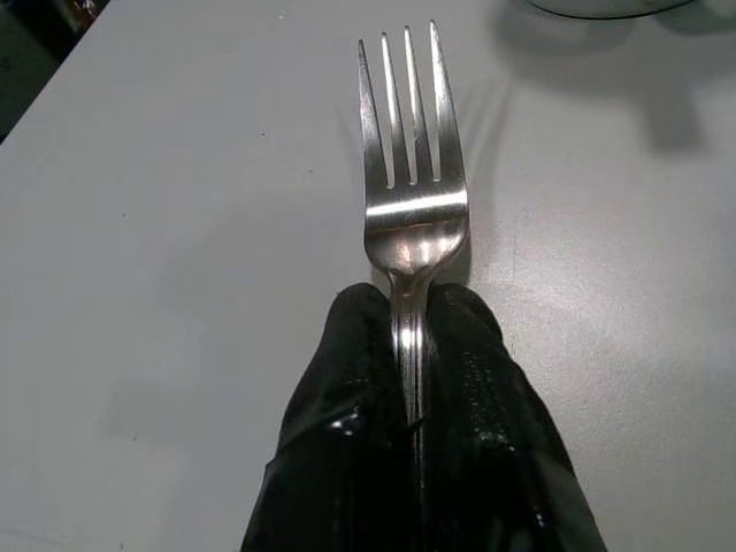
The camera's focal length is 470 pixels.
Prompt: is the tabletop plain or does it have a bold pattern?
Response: plain, with a few tiny specks

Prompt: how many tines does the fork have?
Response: four

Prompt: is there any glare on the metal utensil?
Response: yes, bright reflections

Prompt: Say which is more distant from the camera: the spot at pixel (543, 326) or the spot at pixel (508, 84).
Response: the spot at pixel (508, 84)

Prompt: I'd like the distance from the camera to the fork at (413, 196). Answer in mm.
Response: 112 mm

